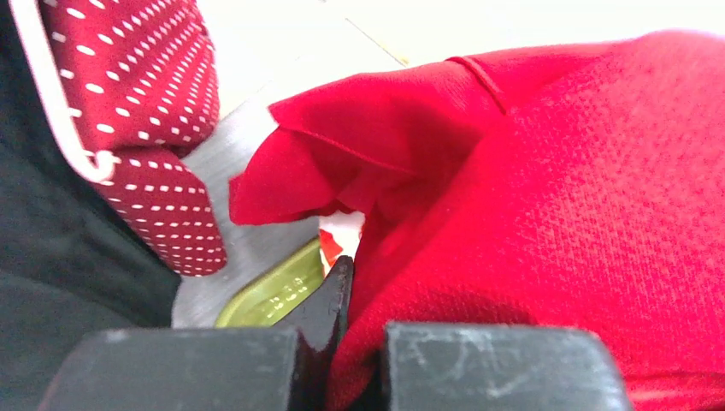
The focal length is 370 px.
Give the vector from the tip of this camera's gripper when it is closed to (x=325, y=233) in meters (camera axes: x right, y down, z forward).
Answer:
(-0.029, 0.004, 0.164)

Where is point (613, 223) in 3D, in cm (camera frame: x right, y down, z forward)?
(4.7, 0.3, 6.8)

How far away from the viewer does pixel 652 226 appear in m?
0.067

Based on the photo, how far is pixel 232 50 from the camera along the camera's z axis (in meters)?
0.541

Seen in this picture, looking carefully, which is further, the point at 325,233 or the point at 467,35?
the point at 467,35

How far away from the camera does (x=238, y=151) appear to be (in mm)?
499

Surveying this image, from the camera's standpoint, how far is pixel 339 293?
10.1 cm

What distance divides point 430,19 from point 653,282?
652 mm

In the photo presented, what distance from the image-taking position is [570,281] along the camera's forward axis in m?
0.067

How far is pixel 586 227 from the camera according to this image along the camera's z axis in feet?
0.225

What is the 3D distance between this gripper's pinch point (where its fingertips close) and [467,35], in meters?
0.599

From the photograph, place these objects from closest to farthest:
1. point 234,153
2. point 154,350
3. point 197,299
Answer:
point 154,350
point 197,299
point 234,153

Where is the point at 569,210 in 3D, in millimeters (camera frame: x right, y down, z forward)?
(40, 0, 70)

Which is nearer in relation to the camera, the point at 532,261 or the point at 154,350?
the point at 154,350

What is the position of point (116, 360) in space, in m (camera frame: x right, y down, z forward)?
(-0.021, 0.013, 0.032)

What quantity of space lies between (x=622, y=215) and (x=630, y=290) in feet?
0.045

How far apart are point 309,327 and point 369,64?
1.823ft

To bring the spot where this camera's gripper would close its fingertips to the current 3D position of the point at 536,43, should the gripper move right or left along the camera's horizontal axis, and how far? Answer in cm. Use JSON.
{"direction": "right", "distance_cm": 31.0}

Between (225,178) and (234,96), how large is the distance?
0.119 m

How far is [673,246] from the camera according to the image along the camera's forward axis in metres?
0.066

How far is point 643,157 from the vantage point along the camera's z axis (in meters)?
0.071

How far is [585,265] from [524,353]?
4.3cm

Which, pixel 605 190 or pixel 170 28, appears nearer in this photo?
pixel 605 190

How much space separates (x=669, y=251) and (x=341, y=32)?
23.50 inches

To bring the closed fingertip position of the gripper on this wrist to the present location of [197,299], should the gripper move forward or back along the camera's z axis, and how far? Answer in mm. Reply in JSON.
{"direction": "forward", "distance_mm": 289}

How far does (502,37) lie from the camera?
641mm

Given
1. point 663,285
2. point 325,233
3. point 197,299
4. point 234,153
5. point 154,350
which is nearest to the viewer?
point 154,350
